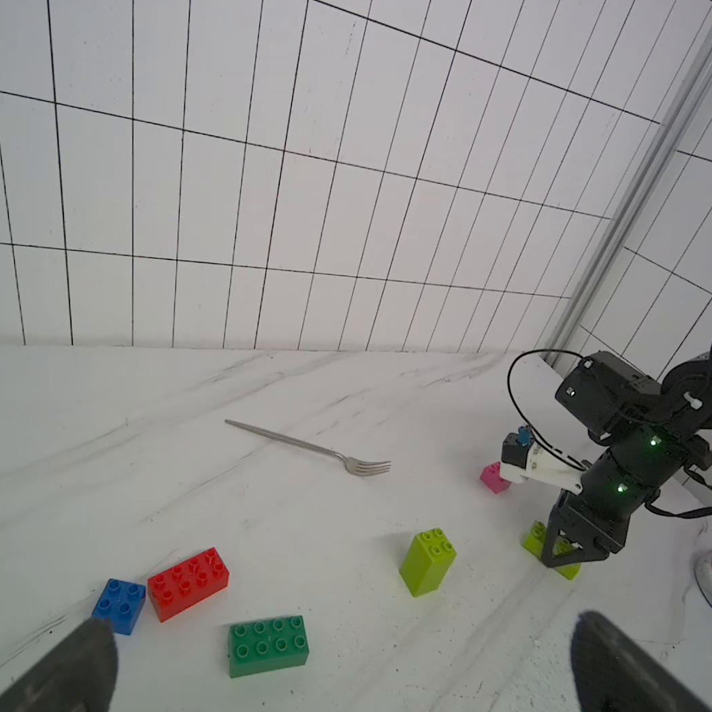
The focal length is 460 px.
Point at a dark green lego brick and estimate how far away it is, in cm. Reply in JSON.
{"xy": [266, 644], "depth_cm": 37.0}
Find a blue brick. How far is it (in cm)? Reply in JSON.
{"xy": [121, 599], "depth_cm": 37.3}
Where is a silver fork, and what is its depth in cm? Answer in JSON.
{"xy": [361, 468], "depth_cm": 57.5}
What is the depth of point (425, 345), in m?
0.919
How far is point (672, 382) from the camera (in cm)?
41.3
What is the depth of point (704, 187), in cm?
78.8
